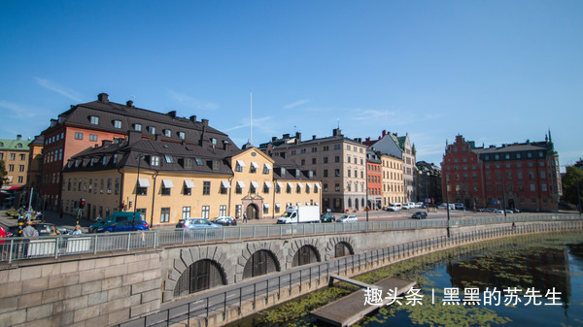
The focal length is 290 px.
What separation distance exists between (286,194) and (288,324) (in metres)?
32.2

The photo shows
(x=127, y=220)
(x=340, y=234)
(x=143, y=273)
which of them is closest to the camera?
(x=143, y=273)

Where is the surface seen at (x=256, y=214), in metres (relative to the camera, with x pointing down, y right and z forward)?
(7.89, -5.43, 43.91)

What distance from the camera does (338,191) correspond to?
64.4m

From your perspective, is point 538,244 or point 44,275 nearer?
point 44,275

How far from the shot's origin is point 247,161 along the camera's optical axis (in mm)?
43406

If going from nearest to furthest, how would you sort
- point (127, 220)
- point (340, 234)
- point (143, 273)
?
point (143, 273) < point (127, 220) < point (340, 234)

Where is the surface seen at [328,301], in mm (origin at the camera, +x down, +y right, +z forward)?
(9734, 2639, 20219)

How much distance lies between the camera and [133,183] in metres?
31.5

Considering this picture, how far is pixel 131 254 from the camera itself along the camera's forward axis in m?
15.0

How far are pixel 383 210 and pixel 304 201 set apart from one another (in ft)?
98.3

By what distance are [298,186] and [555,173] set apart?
2708 inches

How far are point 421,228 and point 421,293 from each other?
18053 mm

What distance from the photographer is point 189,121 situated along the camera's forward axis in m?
61.2

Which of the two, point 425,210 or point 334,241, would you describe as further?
point 425,210

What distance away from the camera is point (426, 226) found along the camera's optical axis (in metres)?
39.9

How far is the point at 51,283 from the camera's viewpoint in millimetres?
12289

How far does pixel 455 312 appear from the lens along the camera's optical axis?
19172 millimetres

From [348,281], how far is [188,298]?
11.6m

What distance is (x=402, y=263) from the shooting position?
32.0 metres

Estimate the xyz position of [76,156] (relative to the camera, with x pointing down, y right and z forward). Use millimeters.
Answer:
(-1009, -31941, 42531)

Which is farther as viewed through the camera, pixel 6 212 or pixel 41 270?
pixel 6 212

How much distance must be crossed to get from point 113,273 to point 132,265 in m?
0.96
